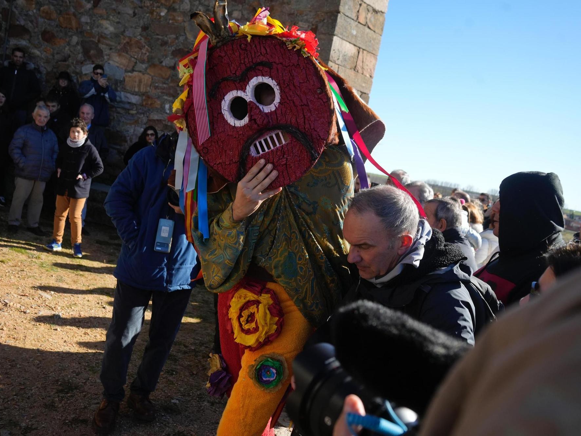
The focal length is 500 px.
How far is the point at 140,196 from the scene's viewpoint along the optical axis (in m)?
3.01

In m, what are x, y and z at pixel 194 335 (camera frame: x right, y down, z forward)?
(-0.86, 1.04, 4.44)

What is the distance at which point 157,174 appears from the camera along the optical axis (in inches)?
117

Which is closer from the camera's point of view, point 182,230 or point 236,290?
point 236,290

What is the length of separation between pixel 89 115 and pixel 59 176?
1363mm

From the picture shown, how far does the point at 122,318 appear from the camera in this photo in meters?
2.83

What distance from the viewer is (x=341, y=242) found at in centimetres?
209

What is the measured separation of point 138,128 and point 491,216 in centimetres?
573

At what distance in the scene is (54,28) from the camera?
7.84 meters

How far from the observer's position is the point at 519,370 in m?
0.46

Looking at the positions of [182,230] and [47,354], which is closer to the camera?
[182,230]

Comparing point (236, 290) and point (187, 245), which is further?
point (187, 245)

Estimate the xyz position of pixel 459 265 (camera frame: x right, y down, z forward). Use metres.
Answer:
(0.68, 0.19, 2.02)

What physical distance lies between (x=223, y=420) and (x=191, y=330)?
8.86 feet

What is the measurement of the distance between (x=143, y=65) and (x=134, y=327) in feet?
19.5

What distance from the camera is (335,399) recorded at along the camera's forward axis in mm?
843

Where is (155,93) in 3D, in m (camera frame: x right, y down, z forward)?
(-2.12, -1.96, 7.85)

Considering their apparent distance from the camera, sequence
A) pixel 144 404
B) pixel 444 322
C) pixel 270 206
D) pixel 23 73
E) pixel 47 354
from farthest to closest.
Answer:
pixel 23 73 → pixel 47 354 → pixel 144 404 → pixel 270 206 → pixel 444 322

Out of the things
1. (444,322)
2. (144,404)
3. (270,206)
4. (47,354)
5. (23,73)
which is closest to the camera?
(444,322)

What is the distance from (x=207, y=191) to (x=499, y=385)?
1.72 meters

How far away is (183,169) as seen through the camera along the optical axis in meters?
2.12

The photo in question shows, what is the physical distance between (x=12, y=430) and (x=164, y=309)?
986mm

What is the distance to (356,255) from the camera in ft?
6.16
